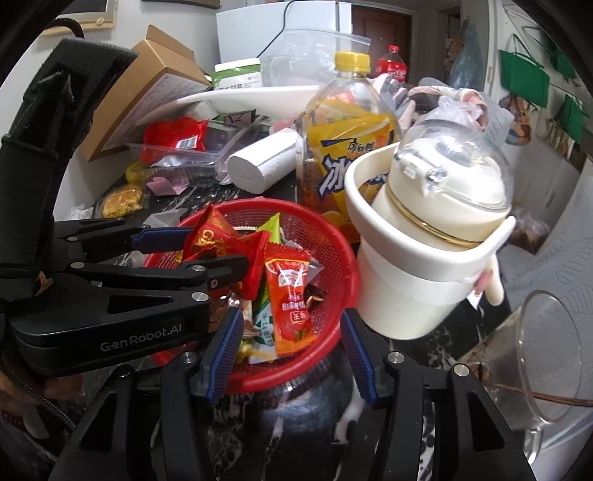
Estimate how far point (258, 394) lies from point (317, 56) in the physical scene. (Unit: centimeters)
Roughly 55.8 centimeters
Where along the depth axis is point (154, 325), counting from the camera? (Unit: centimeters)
Roughly 6.4 centimeters
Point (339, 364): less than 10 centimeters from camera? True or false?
False
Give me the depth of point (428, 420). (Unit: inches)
Roughly 4.8 inches
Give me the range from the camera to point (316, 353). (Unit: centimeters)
Roughly 12.1 centimeters
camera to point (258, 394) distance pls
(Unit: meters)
Roughly 0.150 meters
